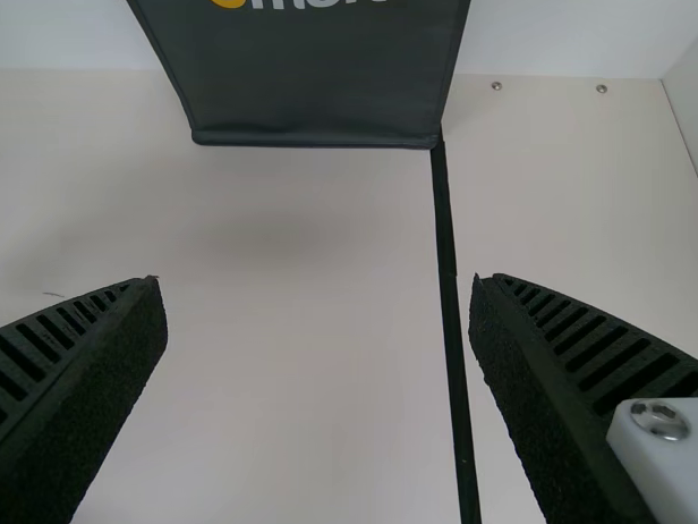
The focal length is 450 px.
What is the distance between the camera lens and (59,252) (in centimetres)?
46.9

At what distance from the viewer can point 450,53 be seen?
418mm

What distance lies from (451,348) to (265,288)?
0.195 meters

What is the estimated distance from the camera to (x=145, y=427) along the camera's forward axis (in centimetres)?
40.0

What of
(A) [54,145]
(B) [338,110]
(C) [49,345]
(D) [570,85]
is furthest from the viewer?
(D) [570,85]

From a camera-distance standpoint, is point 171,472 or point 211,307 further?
point 211,307

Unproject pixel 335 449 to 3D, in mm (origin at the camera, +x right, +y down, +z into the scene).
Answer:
(-12, 166, 395)

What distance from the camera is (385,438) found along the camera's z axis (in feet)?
1.310

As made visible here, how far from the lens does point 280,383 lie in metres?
0.417

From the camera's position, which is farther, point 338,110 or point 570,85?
point 570,85

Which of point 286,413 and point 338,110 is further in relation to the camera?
point 338,110

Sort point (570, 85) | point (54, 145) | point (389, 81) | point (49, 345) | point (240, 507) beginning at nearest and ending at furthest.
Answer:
point (49, 345)
point (240, 507)
point (389, 81)
point (54, 145)
point (570, 85)

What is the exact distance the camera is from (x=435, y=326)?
1.454ft

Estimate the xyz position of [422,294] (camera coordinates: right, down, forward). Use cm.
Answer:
(7.5, 3.3, 45.7)

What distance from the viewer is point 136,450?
1.283 feet

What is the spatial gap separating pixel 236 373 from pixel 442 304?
8.38 inches

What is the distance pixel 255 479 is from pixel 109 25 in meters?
0.528

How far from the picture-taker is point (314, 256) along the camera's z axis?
47.2 cm

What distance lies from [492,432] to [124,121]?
0.540m

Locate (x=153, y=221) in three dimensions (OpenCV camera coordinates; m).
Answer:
(-0.214, -0.044, 0.486)

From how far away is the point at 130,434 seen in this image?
396 millimetres

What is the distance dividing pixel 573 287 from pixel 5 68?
2.447ft

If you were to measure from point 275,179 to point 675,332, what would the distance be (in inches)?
17.74
